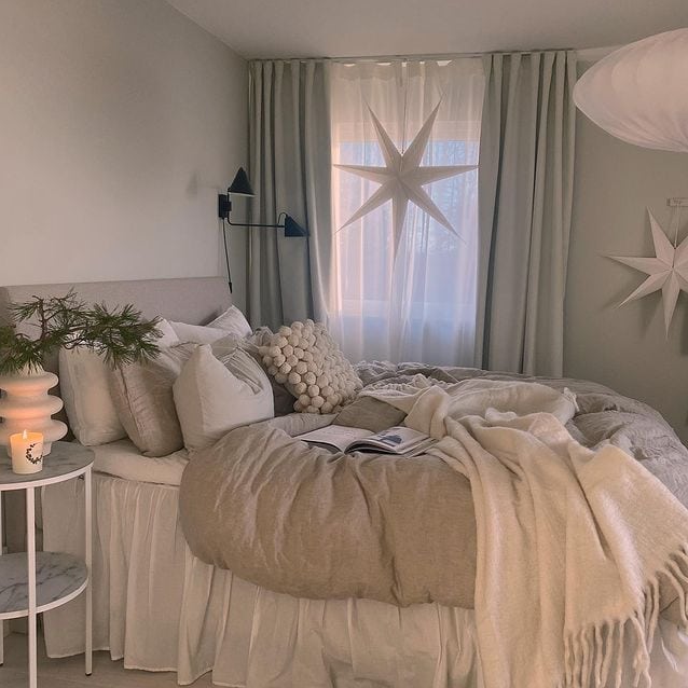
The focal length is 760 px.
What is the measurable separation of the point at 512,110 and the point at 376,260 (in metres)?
1.11

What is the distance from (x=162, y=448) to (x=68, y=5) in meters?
1.64

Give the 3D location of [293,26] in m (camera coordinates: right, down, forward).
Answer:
(-0.25, -1.58, 3.75)

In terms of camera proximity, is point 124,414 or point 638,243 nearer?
point 124,414

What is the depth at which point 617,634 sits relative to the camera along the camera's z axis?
1788 millimetres

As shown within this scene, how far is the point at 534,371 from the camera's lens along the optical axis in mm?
4227

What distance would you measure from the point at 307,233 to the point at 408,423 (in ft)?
6.80

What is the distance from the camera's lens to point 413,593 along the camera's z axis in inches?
76.0

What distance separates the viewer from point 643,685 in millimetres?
1788

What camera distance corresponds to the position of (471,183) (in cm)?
425

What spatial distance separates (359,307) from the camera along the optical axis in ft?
14.7

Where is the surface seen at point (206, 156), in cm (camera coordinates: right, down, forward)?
(-71, -96, 388)

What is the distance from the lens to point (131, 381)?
233 cm

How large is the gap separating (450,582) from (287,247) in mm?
2871

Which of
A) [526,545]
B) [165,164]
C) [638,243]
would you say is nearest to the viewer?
[526,545]

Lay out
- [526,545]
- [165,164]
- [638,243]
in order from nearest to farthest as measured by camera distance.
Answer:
1. [526,545]
2. [165,164]
3. [638,243]

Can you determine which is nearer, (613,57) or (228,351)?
(613,57)

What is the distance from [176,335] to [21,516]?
2.90 feet

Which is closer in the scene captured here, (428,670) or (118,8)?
(428,670)

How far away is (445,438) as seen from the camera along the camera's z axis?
225 cm

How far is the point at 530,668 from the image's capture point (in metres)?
1.83

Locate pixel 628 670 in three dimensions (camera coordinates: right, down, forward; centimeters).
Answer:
(69, 79, 183)

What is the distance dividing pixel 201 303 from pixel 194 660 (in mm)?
1810
